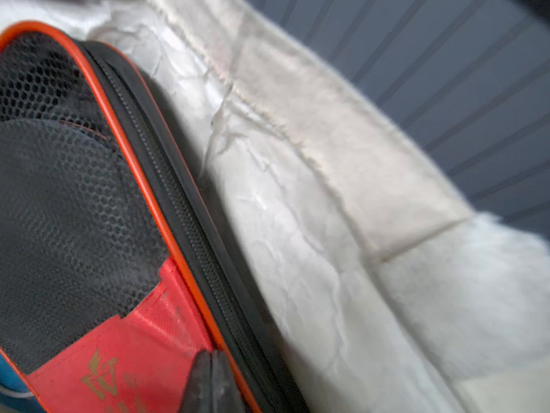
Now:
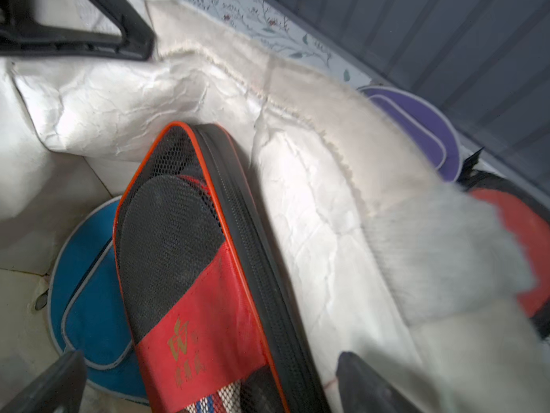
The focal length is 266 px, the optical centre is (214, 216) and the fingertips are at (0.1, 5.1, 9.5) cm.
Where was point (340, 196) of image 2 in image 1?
[331, 224]
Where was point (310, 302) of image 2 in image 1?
[317, 346]
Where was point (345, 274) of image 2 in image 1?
[356, 317]
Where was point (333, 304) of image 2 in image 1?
[348, 350]
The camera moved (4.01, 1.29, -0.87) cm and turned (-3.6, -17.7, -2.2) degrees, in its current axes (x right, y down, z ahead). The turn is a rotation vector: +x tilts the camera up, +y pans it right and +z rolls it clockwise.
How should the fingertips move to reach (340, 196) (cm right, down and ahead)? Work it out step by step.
Same point in image 1: (331, 224)
Lens distortion: small
Corrected for the turn = (331, 224) rotated by (3.6, 17.7, 2.2) degrees = (449, 214)
Shift in x = 449 - 340 = 109 px
Pixels from centre = 449 - 214 = 235 px
Depth = (focal length * move right - pixels from centre * move ahead) / shift = (266 * 4.01 - 235 * (-0.87)) / 109 = (1066.66 - (-204.45)) / 109 = 1271.11 / 109 = 11.7 cm
Right of the camera = (x - centre x) * depth / focal length = (340 - 214) * 11.7 / 266 = 5.5 cm
Down from the camera = (y - centre y) * depth / focal length = (196 - 216) * 11.7 / 266 = -0.9 cm
From the fingertips = (right, down, depth) - fingertips = (5.5, -0.9, 11.7) - (0.1, 5.1, 9.5) = (5.4, -6.0, 2.2) cm
Would closing now pinch that exact spot? no
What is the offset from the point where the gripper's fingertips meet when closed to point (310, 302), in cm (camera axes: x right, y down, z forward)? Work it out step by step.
Same point in image 1: (317, 346)
Lens distortion: small
Corrected for the turn = (317, 346) rotated by (3.6, 17.7, 2.2) degrees = (417, 354)
Shift in x = 417 - 310 = 107 px
Pixels from centre = 417 - 214 = 203 px
Depth = (focal length * move right - pixels from centre * move ahead) / shift = (266 * 4.01 - 203 * (-0.87)) / 107 = (1066.66 - (-176.61)) / 107 = 1243.27 / 107 = 11.6 cm
Right of the camera: about 4.2 cm
Down from the camera: about 3.5 cm
From the fingertips = (right, down, depth) - fingertips = (4.2, 3.5, 11.6) - (0.1, 5.1, 9.5) = (4.1, -1.6, 2.1) cm
Would closing now pinch that exact spot? no
